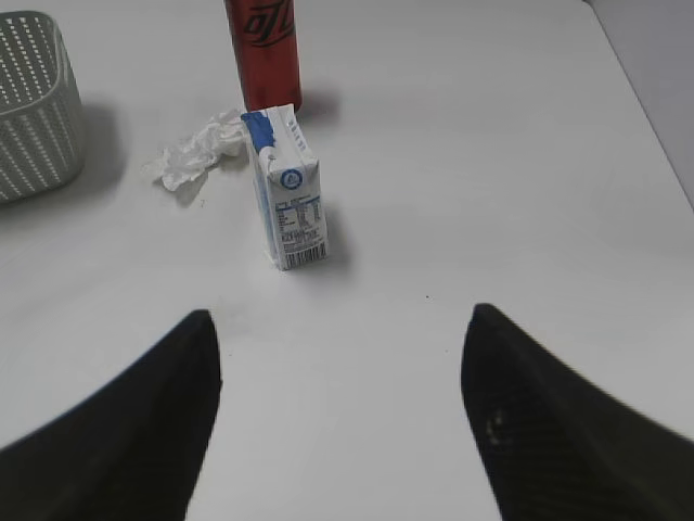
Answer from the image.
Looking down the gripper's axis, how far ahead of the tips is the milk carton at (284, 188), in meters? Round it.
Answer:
0.22
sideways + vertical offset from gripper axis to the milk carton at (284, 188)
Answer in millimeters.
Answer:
33 to the left and 34 down
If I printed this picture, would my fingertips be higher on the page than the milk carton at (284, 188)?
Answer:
no
